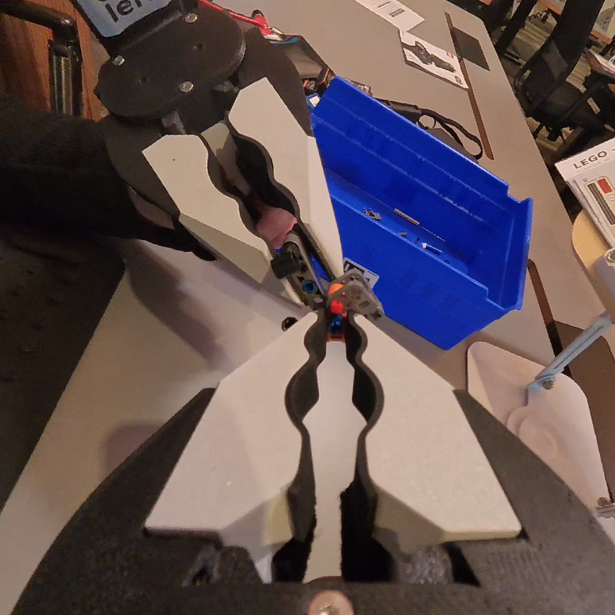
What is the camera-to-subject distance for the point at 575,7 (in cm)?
209.3

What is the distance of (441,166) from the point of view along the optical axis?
0.486 meters

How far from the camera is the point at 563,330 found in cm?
50.4

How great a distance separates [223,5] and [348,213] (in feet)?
2.225

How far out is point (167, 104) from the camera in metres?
0.188

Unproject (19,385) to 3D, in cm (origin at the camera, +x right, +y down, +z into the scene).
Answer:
(-18.6, 5.3, 25.9)

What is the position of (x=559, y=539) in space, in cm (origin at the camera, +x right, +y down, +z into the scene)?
(4.1, 3.8, 5.5)

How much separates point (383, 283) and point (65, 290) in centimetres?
27.3

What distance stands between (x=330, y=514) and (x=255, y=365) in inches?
8.96

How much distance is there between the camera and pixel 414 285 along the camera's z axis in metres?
0.369

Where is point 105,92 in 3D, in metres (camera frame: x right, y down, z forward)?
(-0.092, -0.097, 0.198)

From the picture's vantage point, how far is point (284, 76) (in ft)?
0.610

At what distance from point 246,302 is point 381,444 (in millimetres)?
310

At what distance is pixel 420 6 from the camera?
129.6cm

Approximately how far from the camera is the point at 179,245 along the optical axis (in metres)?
0.333

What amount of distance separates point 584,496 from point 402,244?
0.308 meters

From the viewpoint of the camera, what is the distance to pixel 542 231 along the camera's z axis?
661mm

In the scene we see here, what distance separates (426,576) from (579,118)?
2982mm
